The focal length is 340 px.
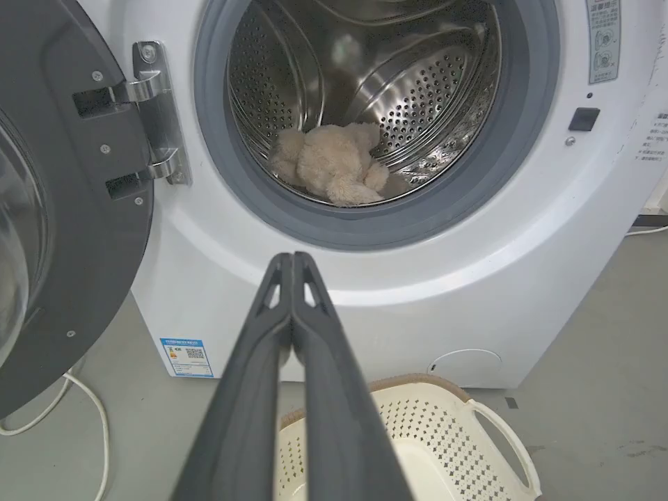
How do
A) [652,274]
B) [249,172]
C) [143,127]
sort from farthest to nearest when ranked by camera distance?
[652,274]
[249,172]
[143,127]

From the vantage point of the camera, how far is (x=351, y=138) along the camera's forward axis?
548 mm

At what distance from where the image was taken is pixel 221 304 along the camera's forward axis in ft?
1.59

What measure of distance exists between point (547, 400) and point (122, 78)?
81.7 cm

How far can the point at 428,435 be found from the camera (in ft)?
1.76

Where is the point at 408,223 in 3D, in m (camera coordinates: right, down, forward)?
(0.093, -0.034, 0.438)

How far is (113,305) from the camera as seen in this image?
13.81 inches

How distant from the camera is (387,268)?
0.47 meters

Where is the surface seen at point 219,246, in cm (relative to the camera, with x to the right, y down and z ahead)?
(-15.3, -0.6, 44.3)

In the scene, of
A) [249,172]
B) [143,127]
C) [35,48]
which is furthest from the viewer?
[249,172]

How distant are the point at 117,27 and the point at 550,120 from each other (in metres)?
0.43

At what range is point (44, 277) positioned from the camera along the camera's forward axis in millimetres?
288

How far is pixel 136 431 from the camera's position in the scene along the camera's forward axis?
0.55 m

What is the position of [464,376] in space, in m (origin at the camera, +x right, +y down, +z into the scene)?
(0.225, 0.219, 0.598)

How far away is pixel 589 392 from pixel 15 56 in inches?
37.02

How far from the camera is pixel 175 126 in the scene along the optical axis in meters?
0.35

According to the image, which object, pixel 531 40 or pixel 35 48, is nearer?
pixel 35 48

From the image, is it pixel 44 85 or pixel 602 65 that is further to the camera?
pixel 602 65

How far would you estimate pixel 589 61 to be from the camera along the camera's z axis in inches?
12.94

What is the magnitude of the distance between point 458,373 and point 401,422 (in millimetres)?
137

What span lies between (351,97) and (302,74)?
0.10 meters

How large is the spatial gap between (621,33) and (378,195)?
30.8cm
